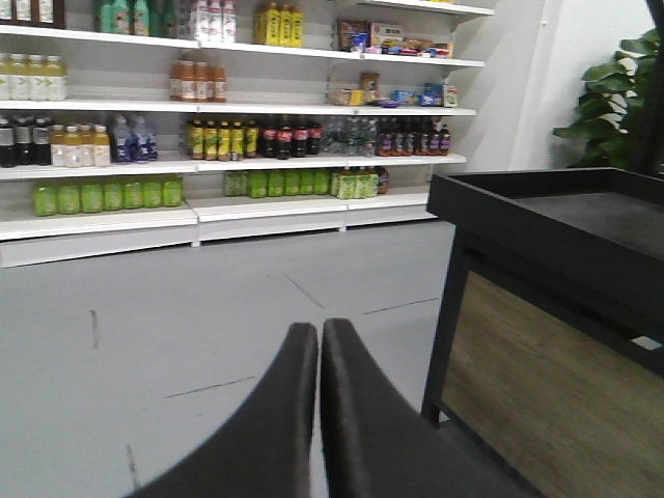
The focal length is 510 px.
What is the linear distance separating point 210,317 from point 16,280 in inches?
35.25

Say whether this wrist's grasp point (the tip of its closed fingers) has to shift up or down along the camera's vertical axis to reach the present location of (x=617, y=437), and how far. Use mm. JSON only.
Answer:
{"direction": "down", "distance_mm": 374}

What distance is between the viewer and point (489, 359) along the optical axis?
128.1 centimetres

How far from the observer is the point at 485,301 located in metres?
1.278

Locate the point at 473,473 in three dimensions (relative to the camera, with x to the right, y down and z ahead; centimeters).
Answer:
(1.9, 3.0, 6.4)

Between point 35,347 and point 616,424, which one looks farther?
point 35,347

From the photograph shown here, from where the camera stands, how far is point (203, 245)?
2.756 m

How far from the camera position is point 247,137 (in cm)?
287.9

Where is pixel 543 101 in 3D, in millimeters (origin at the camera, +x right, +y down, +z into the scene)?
(1385, -779, 3176)

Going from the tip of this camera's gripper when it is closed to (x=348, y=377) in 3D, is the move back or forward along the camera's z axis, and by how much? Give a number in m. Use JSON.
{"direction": "back", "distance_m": 0.030}

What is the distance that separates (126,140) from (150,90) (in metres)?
0.398

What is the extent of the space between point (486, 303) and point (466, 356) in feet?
0.556

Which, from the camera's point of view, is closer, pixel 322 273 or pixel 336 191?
pixel 322 273

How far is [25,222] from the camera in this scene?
2.456m

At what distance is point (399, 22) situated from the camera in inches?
128.82

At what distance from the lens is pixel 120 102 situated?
253.0cm

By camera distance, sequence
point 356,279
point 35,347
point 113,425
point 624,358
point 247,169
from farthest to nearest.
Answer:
point 247,169
point 356,279
point 35,347
point 113,425
point 624,358

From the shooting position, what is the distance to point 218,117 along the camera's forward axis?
2.887m

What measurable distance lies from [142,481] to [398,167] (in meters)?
2.737

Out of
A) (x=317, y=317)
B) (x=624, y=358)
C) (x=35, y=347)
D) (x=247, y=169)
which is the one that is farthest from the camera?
(x=247, y=169)

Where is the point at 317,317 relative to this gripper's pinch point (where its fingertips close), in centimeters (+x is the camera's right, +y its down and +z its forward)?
(0.0, 33.9, 197.8)

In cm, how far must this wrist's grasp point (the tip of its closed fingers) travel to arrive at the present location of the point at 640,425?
108.0

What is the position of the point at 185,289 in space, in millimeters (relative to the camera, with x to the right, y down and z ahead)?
(-581, 273, 2258)

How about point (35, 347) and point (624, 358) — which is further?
point (35, 347)

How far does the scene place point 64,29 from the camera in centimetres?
234.6

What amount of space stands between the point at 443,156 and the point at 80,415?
8.747ft

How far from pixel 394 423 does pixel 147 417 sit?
1.577m
